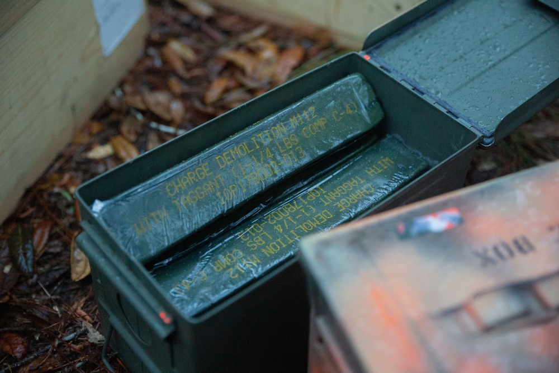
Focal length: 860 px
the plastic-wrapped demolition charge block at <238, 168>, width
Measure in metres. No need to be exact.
0.05

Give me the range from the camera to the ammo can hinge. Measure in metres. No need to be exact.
0.73

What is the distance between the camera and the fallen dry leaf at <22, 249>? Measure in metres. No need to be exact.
0.81

